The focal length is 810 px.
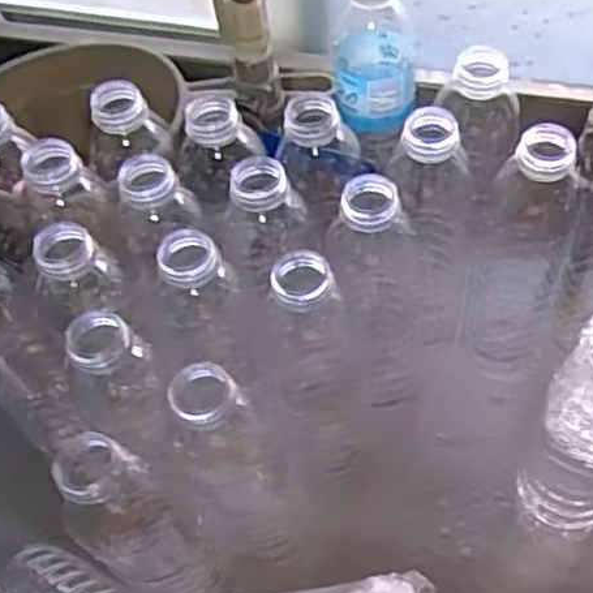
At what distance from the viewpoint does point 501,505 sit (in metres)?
0.547

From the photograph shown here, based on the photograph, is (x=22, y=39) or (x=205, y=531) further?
(x=22, y=39)

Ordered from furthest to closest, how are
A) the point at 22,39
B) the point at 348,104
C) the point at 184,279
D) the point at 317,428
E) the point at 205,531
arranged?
1. the point at 22,39
2. the point at 348,104
3. the point at 317,428
4. the point at 205,531
5. the point at 184,279

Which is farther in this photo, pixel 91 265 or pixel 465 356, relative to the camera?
pixel 465 356

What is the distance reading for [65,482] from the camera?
15.00 inches

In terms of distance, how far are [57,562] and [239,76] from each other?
355mm

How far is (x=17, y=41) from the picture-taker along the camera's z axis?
75.0cm

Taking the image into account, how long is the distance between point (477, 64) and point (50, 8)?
0.537 m

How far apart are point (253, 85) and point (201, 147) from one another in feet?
0.358

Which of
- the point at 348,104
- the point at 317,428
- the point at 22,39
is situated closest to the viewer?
the point at 317,428

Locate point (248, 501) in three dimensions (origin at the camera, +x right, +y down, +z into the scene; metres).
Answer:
(-0.032, 0.136, 0.524)

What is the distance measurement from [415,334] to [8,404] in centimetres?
29.7

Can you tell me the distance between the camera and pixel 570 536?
1.700 ft

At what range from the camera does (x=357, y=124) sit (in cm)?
61.4

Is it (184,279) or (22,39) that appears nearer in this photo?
(184,279)

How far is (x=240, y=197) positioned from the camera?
1.540 ft

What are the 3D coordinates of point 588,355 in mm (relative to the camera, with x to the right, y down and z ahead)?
(141, 28, 380)

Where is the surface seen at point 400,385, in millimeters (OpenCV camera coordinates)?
(77, 66, 583)

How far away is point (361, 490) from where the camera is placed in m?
0.578

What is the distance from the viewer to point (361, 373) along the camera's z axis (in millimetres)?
567

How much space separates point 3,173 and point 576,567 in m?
0.457

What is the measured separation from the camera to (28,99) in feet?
2.371

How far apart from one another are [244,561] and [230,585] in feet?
0.061
